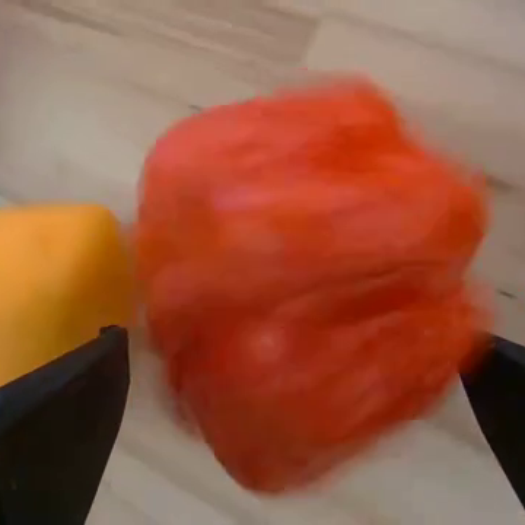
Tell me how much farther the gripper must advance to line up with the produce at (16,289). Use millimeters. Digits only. 8
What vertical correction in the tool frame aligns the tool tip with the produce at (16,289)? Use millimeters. 11 up
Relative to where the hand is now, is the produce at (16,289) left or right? left
